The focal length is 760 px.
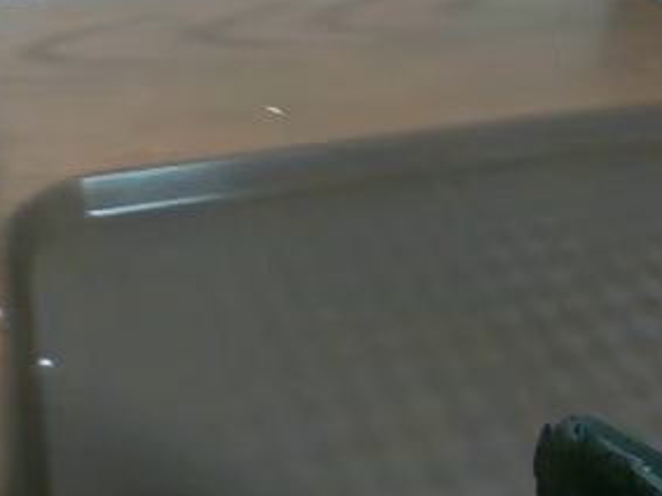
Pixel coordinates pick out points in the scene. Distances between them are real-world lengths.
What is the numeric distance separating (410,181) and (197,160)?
0.11 metres

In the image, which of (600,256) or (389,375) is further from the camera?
(600,256)

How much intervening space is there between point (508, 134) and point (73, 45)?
28.2cm

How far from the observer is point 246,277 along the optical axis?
1.101 feet

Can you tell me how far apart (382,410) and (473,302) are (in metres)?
0.07

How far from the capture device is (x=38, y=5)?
0.53 meters

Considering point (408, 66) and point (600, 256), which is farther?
point (408, 66)

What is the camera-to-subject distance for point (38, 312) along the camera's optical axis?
11.93 inches

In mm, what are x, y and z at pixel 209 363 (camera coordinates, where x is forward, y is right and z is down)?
(296, -48, 45)

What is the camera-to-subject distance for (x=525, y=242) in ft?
1.24

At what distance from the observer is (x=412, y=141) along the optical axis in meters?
0.42

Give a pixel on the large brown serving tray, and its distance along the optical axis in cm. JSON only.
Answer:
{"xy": [436, 331], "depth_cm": 32.6}

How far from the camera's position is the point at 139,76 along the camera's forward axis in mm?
463

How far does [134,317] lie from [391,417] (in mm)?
108

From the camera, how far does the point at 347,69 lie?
0.50 metres

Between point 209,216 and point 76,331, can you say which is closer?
point 76,331

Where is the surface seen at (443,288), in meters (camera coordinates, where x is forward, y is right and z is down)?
(0.347, 0.046, 0.017)

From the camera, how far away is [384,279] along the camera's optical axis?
1.135ft
